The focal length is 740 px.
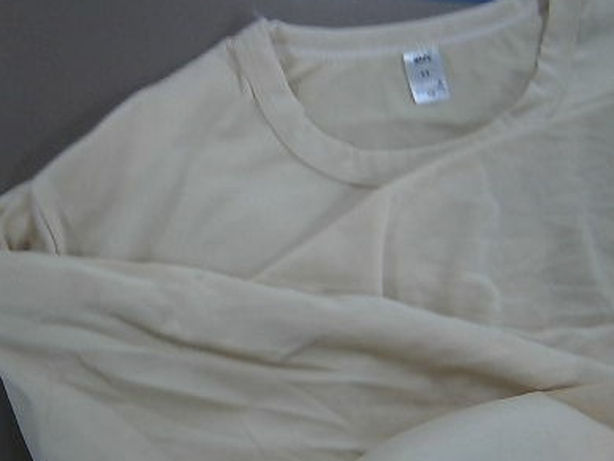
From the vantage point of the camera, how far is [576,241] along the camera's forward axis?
1.268ft

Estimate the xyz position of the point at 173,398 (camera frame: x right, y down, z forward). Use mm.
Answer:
(-58, 72, 316)

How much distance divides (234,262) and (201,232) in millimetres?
21

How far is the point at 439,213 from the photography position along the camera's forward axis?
366mm

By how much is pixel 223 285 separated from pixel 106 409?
0.239 ft

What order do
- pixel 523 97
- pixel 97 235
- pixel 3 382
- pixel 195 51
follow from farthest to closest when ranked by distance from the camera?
pixel 523 97 > pixel 195 51 > pixel 97 235 > pixel 3 382

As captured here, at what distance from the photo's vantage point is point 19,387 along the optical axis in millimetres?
295

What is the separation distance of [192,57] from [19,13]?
8.0 centimetres

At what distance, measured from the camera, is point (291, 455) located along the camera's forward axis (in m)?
0.333

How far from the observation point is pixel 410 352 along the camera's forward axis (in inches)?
14.03

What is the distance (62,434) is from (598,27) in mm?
346

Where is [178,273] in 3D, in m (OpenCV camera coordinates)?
(-0.057, 0.019, 0.322)

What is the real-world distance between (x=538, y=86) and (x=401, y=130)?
8.4 centimetres

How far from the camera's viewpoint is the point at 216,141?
340 mm

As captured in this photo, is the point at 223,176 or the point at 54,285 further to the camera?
the point at 223,176

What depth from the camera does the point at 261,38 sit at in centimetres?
35.1

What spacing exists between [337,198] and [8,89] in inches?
6.26

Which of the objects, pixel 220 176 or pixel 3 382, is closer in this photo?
pixel 3 382

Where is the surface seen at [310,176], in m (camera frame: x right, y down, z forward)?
(0.002, -0.026, 0.352)

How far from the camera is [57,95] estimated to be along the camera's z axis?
1.063 ft

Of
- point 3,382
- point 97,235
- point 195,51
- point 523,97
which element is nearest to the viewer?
point 3,382

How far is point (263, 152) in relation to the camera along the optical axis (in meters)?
0.347

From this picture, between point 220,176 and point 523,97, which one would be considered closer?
point 220,176
